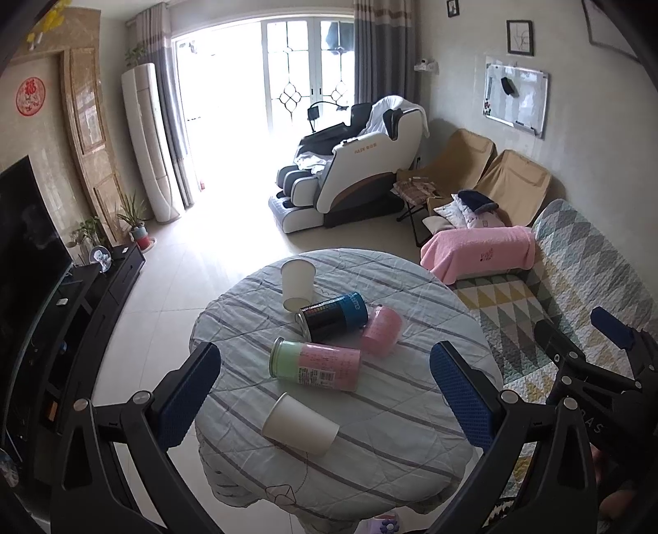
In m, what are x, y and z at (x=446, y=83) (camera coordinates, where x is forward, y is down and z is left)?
(1.629, -1.704, -1.127)

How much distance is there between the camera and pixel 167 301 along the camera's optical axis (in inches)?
57.75

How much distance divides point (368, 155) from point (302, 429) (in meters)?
1.80

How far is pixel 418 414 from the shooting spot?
32.4 cm

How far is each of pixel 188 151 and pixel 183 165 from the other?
0.21 m

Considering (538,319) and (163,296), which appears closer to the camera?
(538,319)

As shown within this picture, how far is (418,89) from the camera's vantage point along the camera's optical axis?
6.912 ft

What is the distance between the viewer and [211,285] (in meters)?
1.58

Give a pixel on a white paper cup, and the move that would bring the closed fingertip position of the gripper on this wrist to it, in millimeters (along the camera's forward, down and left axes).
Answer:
[300,424], offset (145, 160, 29)

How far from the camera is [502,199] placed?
1.26 m

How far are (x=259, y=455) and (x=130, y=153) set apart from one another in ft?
9.29

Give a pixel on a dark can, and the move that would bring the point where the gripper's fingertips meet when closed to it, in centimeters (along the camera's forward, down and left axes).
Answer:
[333,315], offset (28.6, 4.0, -1.7)

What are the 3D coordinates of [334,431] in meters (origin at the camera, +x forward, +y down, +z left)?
(0.275, 0.205, -0.014)

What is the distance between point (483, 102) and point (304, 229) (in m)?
1.80

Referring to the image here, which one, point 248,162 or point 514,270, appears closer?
point 514,270

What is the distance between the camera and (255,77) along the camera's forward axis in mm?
2182

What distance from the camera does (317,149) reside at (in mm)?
2076

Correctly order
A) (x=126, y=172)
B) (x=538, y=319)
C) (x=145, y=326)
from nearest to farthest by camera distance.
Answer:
(x=538, y=319) < (x=145, y=326) < (x=126, y=172)

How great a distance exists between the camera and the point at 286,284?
1.588ft
